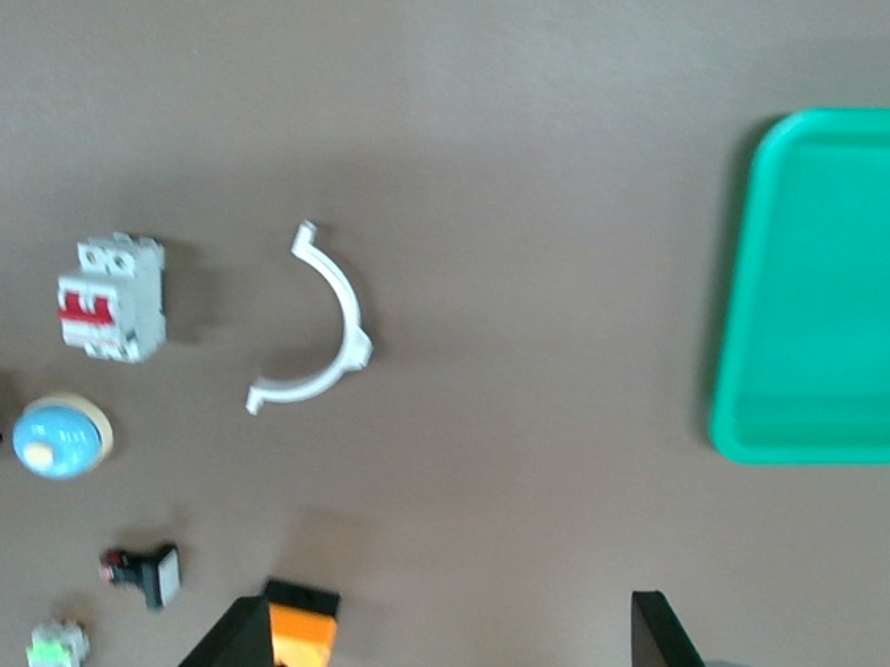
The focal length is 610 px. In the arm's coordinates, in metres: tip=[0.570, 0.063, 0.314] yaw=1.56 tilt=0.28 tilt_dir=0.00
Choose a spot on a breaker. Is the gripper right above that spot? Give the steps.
Breaker: at (111, 299)
Going straight down, the gripper lands at: (471, 297)
Offset right in the picture ≈ -0.230 m
Offset up in the picture ≈ 0.020 m
Picture right, in the arm's axes = (cos(yaw), sin(yaw)) = (cos(1.56), sin(1.56)) = (0.011, 1.000)
Picture up, in the arm's axes = (-sin(yaw), cos(yaw)) = (-1.000, 0.011)
Move = offset right × picture right + offset up × picture up = -0.230 × (0.011, 1.000) + 0.020 × (-1.000, 0.011) = (-0.023, -0.230) m
Goal = tip + move = (0.570, 0.063) + (-0.023, -0.230) = (0.547, -0.167) m
Length of the move = √((-0.023)² + (-0.230)²) = 0.231 m
Lined up (within 0.02 m)? 0.231 ≥ 0.02, so no
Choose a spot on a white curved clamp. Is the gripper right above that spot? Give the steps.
White curved clamp: at (356, 346)
Going straight down, the gripper lands at: (471, 297)
Offset right in the picture ≈ -0.086 m
Offset up in the picture ≈ -0.031 m
Picture right, in the arm's axes = (cos(yaw), sin(yaw)) = (cos(1.56), sin(1.56)) = (0.011, 1.000)
Picture up, in the arm's axes = (-sin(yaw), cos(yaw)) = (-1.000, 0.011)
Move = offset right × picture right + offset up × picture up = -0.086 × (0.011, 1.000) + (-0.031) × (-1.000, 0.011) = (0.030, -0.086) m
Goal = tip + move = (0.570, 0.063) + (0.030, -0.086) = (0.600, -0.023) m
Length of the move = √(0.030² + (-0.086)²) = 0.091 m
Lined up (within 0.02 m)? 0.091 ≥ 0.02, so no
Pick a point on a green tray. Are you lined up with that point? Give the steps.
Green tray: at (859, 351)
Going straight down, the gripper lands at: (471, 297)
Offset right in the picture ≈ 0.308 m
Offset up in the picture ≈ -0.050 m
Picture right, in the arm's axes = (cos(yaw), sin(yaw)) = (cos(1.56), sin(1.56)) = (0.011, 1.000)
Picture up, in the arm's axes = (-sin(yaw), cos(yaw)) = (-1.000, 0.011)
Move = offset right × picture right + offset up × picture up = 0.308 × (0.011, 1.000) + (-0.050) × (-1.000, 0.011) = (0.053, 0.307) m
Goal = tip + move = (0.570, 0.063) + (0.053, 0.307) = (0.623, 0.370) m
Length of the move = √(0.053² + 0.307²) = 0.312 m
Lined up (within 0.02 m)? 0.312 ≥ 0.02, so no
